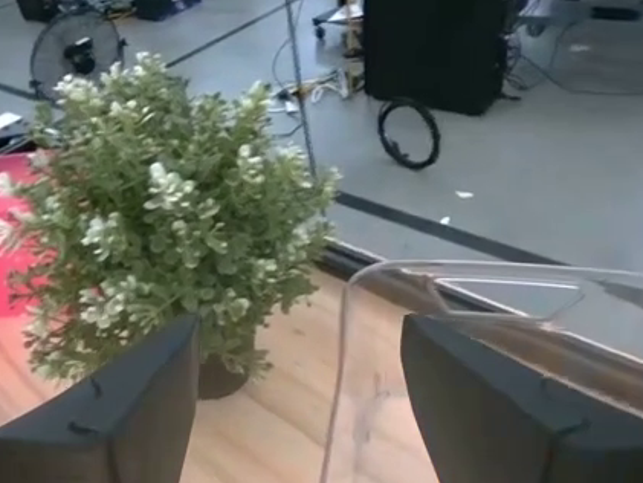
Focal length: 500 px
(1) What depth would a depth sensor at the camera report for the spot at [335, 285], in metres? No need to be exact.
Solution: Approx. 0.42 m.
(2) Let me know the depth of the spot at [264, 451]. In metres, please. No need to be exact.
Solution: Approx. 0.31 m.
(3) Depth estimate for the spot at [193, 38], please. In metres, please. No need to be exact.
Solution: Approx. 3.48 m.
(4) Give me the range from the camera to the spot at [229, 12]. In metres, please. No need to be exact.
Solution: Approx. 3.84 m.
